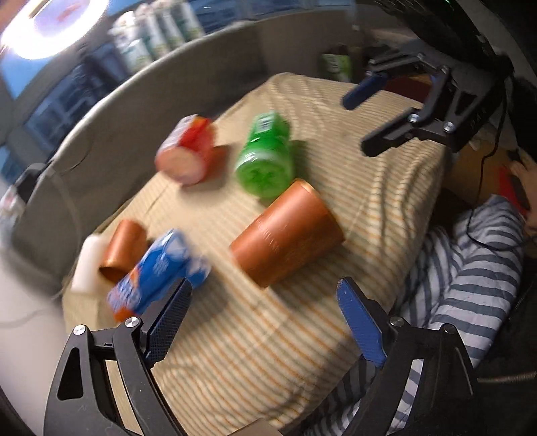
Determine the physical width of the orange paper cup at (287,236). (Unit: millimetres) Tell me briefly.
=> Maybe 58 mm.
How far is the striped cushion at (385,187) located from the green bottle at (264,157)? (Unit: millimetres) Answer in a sentence.
=> I'd say 145 mm.
What's your best estimate of how long the orange paper cup at (287,236) is? (Unit: millimetres) Tell me briefly.
=> About 84 mm.
How far into the scene is the orange paper cup at (287,236), counting from the camera? (Unit: millimetres) Tell me briefly.
=> 157 mm or so.
